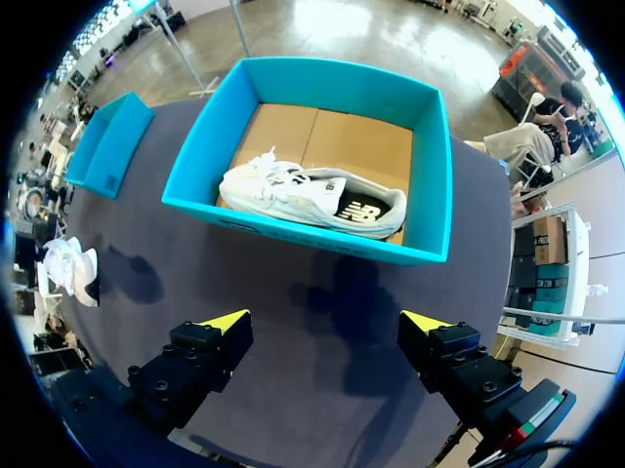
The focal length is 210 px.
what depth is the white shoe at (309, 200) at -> Its depth is about 9.4 inches.
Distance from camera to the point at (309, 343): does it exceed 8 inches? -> Yep
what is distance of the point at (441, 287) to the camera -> Roughly 13.5 inches from the viewpoint.
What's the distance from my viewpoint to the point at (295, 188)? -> About 10.0 inches.
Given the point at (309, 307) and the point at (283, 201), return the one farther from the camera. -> The point at (309, 307) is deeper.
